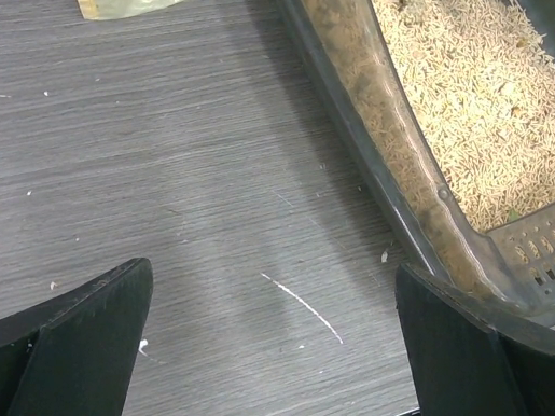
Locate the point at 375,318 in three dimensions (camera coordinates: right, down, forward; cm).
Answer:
(7.3, 8.2, 31.1)

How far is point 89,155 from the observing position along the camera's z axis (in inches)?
11.67

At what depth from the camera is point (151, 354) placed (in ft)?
0.92

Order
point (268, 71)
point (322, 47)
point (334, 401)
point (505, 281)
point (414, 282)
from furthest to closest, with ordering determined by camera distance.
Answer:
point (268, 71)
point (334, 401)
point (322, 47)
point (505, 281)
point (414, 282)

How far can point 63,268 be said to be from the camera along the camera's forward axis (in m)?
0.28

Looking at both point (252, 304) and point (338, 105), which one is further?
point (252, 304)

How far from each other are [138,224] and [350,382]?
189 millimetres

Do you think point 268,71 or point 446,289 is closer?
point 446,289

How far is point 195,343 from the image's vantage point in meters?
0.29

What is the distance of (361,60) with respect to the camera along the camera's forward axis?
247mm

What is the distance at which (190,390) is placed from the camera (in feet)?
0.92

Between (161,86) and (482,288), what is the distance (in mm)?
257

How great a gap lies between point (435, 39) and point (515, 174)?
12.7 cm

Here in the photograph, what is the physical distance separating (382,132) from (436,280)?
14.6 cm

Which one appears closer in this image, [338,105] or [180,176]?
[338,105]

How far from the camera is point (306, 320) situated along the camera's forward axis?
0.990 ft

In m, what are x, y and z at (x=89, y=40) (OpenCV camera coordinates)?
(-0.138, -0.123, 0.311)

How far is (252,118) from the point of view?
12.69 inches

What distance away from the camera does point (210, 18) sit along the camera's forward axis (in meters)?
0.33

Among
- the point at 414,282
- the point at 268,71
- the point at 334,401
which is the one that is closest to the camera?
the point at 414,282

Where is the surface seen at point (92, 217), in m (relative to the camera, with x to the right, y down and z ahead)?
(-0.128, 0.006, 0.289)

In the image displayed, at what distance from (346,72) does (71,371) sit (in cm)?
22.3

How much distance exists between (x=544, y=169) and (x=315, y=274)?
209mm
